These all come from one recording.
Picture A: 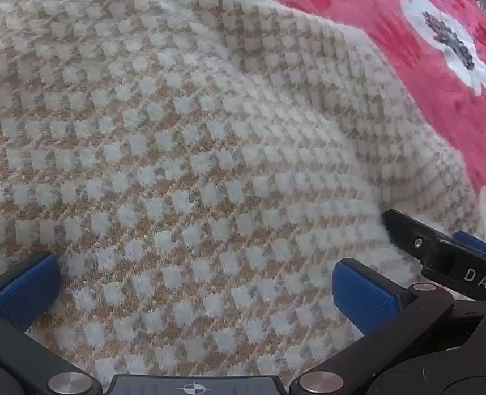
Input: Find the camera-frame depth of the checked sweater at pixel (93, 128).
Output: about 16.4 centimetres
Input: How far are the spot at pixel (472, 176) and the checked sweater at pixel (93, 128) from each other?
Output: about 41.2 centimetres
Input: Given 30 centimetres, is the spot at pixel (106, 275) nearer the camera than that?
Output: yes
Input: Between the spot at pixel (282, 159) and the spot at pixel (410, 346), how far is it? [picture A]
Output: about 12.5 centimetres
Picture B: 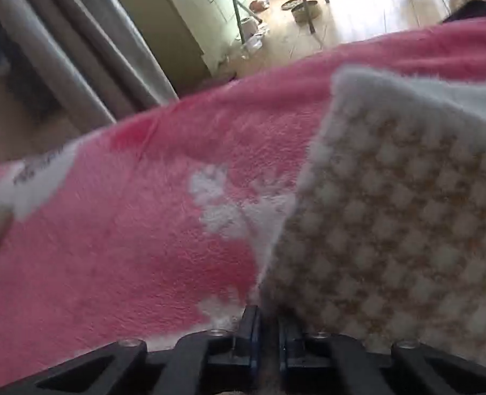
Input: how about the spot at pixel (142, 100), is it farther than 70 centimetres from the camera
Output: yes
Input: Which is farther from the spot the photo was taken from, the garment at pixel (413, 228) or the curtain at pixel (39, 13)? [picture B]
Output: the curtain
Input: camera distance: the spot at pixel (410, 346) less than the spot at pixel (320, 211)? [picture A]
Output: yes
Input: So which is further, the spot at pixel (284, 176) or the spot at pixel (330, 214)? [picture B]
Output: the spot at pixel (284, 176)
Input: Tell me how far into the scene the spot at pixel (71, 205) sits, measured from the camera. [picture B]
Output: about 29.9 centimetres
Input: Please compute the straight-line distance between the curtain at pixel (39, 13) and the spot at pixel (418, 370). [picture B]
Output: about 130.7 centimetres
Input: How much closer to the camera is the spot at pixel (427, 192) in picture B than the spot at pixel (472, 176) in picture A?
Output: 32.7 centimetres
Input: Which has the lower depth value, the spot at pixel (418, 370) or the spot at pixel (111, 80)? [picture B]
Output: the spot at pixel (418, 370)
